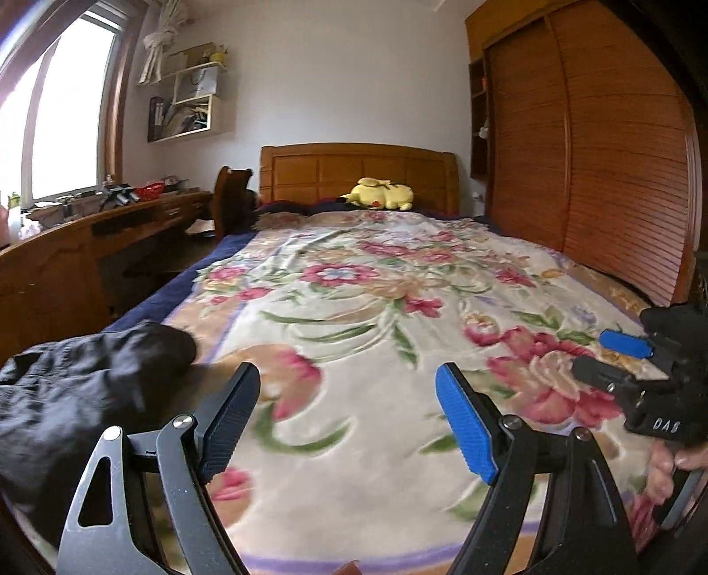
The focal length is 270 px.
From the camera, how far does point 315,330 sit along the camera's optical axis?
1.453 ft

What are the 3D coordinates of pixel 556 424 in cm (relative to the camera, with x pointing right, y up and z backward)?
(26.5, -15.9, -24.7)

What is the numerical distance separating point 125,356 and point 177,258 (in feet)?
3.351

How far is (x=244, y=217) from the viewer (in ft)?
4.421

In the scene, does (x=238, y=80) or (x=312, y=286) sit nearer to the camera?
(x=312, y=286)

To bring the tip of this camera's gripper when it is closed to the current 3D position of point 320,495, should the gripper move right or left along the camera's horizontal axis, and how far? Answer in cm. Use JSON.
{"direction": "left", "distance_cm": 2.3}

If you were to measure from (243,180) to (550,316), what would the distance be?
1.390 m

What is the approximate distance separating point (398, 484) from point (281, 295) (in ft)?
1.451

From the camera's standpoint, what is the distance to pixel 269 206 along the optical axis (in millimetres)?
1510

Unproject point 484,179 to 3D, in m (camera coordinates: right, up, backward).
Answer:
(0.991, 0.875, -1.686)

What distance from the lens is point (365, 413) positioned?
0.289 m

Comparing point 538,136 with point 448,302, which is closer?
point 448,302

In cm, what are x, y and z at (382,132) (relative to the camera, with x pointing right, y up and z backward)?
(23.8, 116.6, -164.2)

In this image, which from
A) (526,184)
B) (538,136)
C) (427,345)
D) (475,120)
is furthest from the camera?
(475,120)

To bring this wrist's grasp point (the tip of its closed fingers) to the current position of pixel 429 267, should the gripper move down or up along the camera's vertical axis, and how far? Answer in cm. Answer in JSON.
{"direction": "up", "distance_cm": 13.1}

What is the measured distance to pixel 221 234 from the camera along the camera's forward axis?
1.073m

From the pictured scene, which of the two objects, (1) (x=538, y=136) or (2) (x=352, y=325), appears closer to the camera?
(2) (x=352, y=325)

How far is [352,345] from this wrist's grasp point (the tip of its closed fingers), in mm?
282

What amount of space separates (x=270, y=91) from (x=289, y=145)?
46.7cm

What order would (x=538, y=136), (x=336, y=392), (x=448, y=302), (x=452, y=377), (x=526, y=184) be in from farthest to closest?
(x=526, y=184), (x=538, y=136), (x=448, y=302), (x=336, y=392), (x=452, y=377)

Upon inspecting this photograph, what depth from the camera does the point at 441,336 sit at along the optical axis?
44.8cm

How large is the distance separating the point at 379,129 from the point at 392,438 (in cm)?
191.5

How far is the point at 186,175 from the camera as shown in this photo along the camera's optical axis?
1578 mm

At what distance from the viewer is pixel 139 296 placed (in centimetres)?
102.5

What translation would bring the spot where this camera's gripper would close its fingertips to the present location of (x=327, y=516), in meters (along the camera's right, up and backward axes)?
(-0.016, -0.138, -0.038)

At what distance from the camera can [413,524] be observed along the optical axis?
0.165 m

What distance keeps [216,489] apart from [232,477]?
1.9 centimetres
